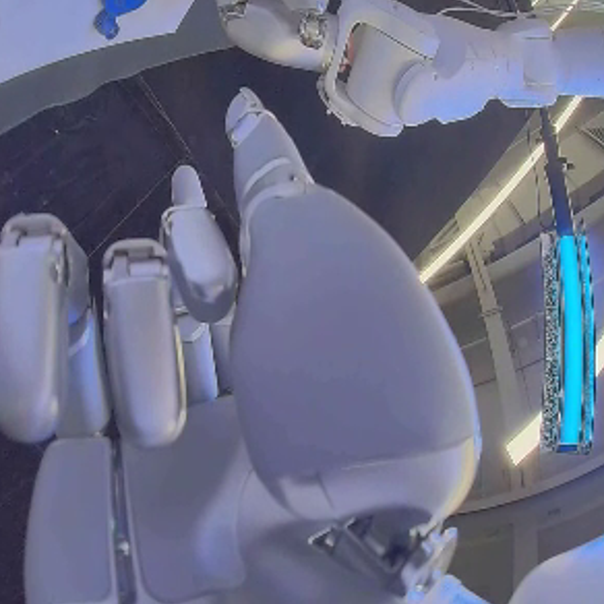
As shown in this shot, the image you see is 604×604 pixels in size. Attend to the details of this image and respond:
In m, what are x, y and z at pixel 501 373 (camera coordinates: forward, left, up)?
(2.047, -1.664, -0.548)

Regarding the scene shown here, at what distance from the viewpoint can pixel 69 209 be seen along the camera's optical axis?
55.6 centimetres

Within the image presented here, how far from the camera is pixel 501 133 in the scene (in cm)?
110.5

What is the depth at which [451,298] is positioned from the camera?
274.4 cm

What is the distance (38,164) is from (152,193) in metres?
0.355

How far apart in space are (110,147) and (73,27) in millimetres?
605

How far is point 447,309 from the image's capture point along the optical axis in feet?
9.076

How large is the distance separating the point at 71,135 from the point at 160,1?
21.40 inches

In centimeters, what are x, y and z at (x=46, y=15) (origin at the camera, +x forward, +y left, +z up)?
(10.2, 19.4, 16.5)

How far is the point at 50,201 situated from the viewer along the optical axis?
506 millimetres

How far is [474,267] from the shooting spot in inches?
100.02

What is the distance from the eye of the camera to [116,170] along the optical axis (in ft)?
2.129

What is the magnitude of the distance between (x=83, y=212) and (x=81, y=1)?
627 mm

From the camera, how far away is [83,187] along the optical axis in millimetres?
578

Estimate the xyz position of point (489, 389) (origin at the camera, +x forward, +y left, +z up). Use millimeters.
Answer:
(2571, -1930, -804)

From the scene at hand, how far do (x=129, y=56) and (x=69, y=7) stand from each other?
0.161m

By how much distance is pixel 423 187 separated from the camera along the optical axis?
1130mm
